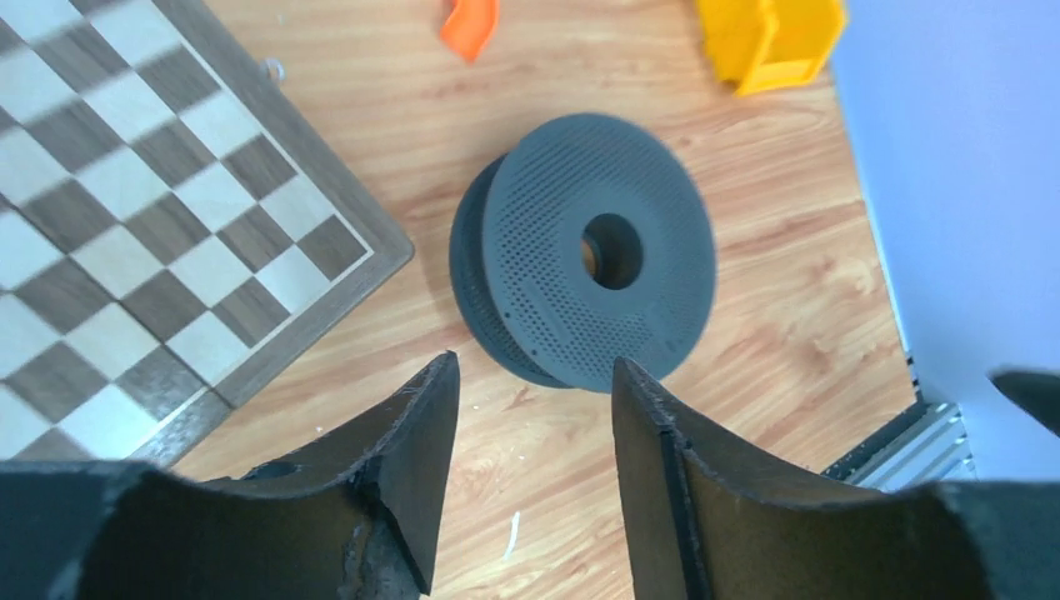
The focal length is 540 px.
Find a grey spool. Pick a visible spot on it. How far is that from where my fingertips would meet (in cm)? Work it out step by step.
Where the fingertips would meet: pixel (534, 368), depth ≈ 14.9 cm
Grey spool: pixel (590, 184), depth ≈ 37.7 cm
Ahead = object depth - fingertip depth = 37.7 - 14.9 = 22.8 cm
Right of the fingertips ≈ 3.7 cm
Down from the fingertips ≈ -10.2 cm
Total distance = √(ahead² + right² + down²) = √(22.8² + 3.7² + (-10.2)²) = 25.3 cm
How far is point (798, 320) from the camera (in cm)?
57.2
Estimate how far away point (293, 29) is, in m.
0.356
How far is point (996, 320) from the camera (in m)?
0.638
